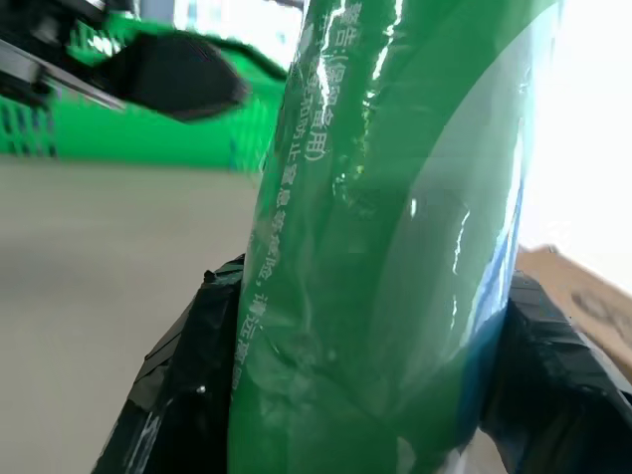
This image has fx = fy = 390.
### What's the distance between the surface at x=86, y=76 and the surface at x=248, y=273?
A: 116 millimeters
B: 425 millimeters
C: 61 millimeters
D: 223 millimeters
A: 116 millimeters

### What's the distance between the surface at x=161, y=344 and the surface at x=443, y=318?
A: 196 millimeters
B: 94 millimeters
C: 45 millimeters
C: 45 millimeters

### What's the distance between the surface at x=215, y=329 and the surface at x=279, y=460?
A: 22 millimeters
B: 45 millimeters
A: 22 millimeters

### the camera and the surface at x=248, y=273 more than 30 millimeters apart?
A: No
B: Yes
B: Yes

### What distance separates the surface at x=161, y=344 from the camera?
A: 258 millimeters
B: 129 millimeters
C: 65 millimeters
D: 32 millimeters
C: 65 millimeters

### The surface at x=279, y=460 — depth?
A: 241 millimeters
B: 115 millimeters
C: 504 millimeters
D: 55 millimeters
D: 55 millimeters

